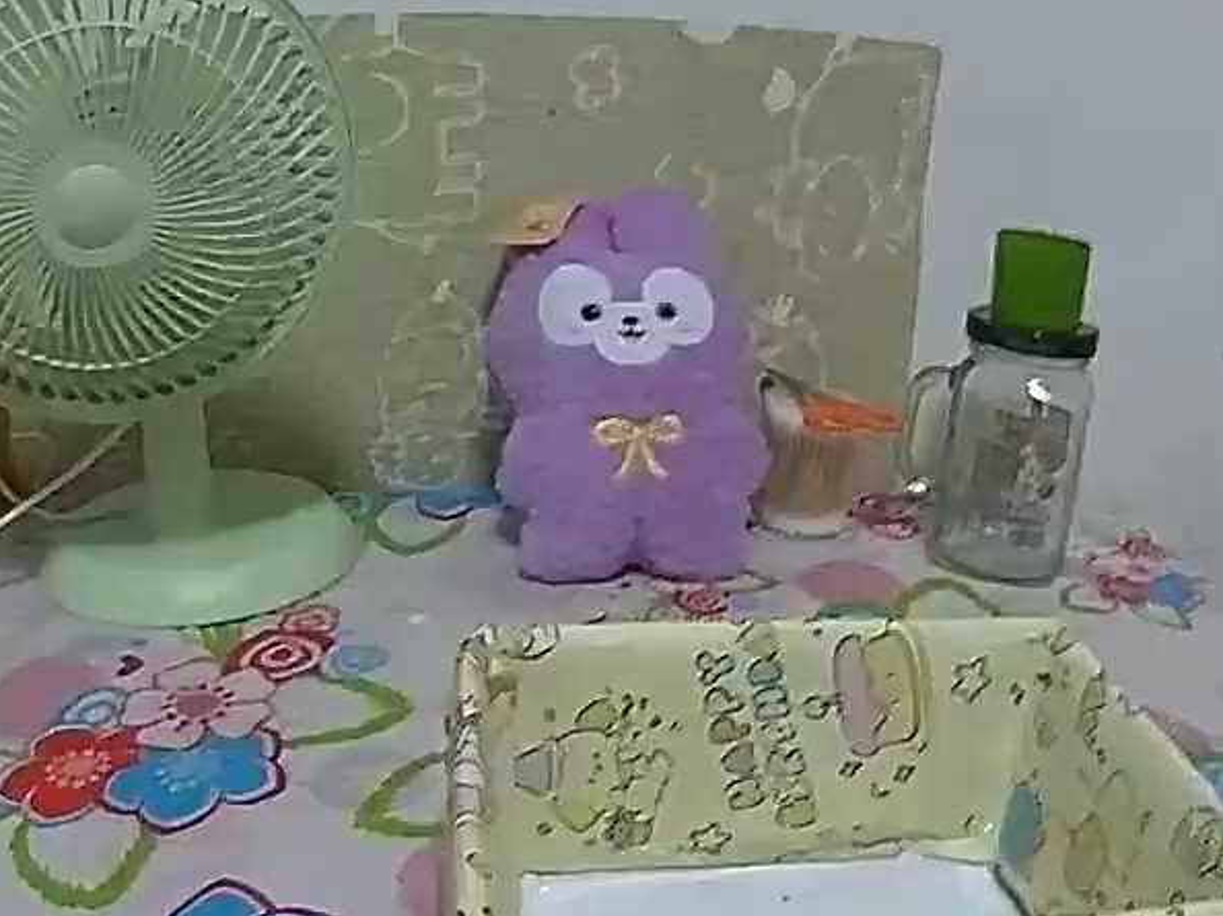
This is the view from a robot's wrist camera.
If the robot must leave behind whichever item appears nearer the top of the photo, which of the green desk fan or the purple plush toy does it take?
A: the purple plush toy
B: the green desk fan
A
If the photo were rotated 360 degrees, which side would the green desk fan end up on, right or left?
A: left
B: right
A
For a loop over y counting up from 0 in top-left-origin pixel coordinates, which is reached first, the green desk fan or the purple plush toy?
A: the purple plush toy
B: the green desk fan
B
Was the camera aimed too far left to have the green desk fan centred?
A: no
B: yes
A
